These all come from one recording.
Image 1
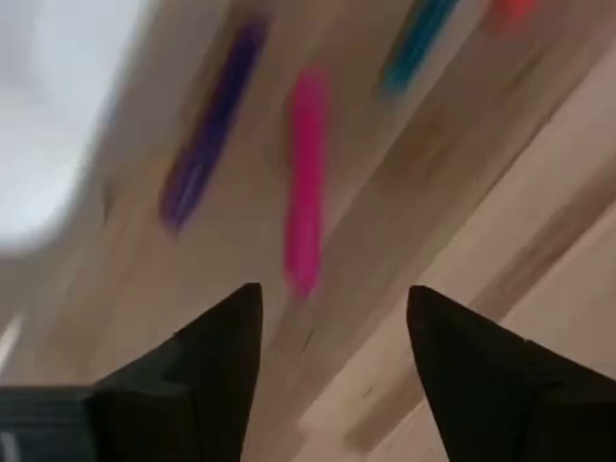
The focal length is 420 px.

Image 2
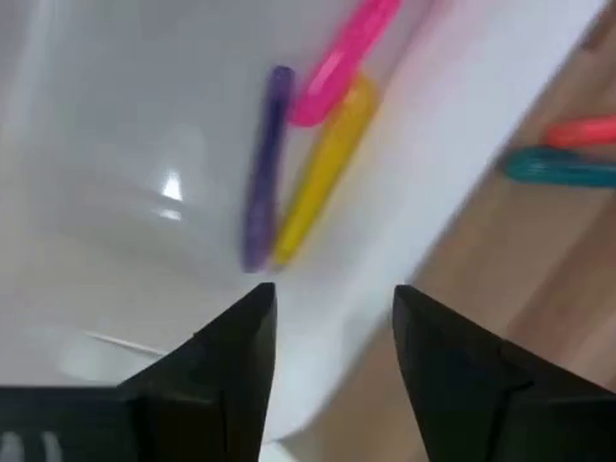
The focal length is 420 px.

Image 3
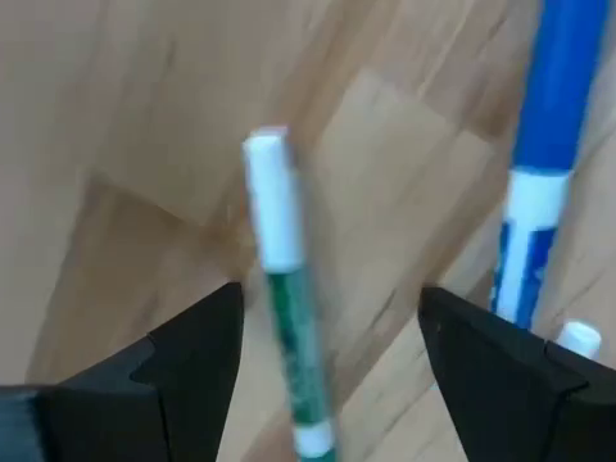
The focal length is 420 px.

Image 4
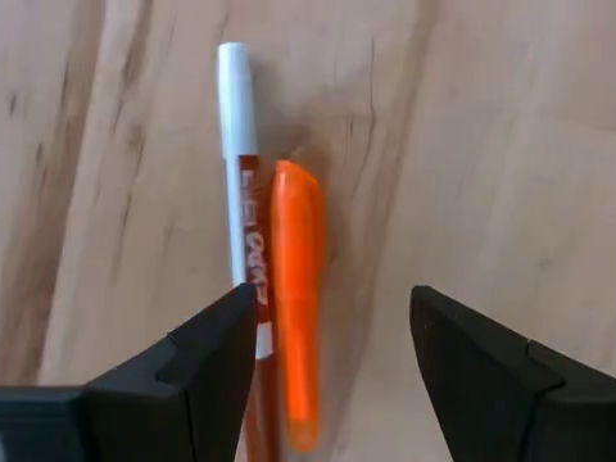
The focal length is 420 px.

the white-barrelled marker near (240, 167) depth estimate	4.6 inches
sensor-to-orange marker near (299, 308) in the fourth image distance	4.7 inches
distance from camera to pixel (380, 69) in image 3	3.2 inches
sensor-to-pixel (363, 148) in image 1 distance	6.5 inches
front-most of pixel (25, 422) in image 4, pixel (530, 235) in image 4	pixel (25, 422) in image 4
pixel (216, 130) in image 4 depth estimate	4.9 inches
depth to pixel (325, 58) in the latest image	4.8 inches
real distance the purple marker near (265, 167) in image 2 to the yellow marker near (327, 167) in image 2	1.1 inches
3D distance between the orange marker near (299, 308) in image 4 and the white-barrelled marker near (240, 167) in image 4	1.7 inches
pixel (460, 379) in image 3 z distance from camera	3.4 inches
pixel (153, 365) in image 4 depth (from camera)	2.5 inches
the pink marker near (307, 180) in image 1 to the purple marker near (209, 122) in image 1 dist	1.8 inches
